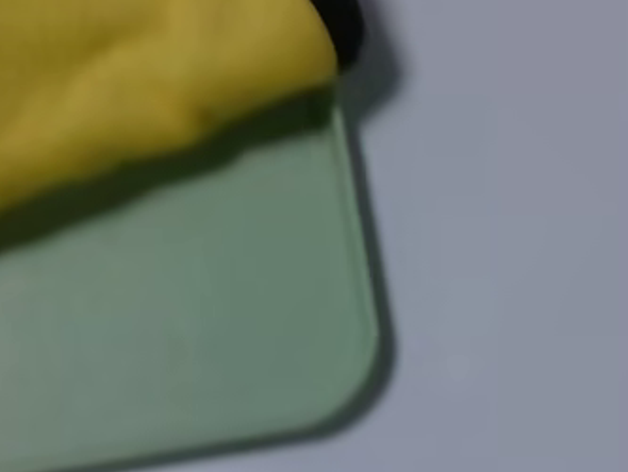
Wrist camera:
- What's the depth to the surface at (342, 112)?
- Approx. 0.449 meters.
- depth from camera for the surface at (551, 308)
- Approx. 0.410 meters.
- distance from the surface at (236, 327) to the surface at (363, 74)?
- Approx. 0.114 meters.
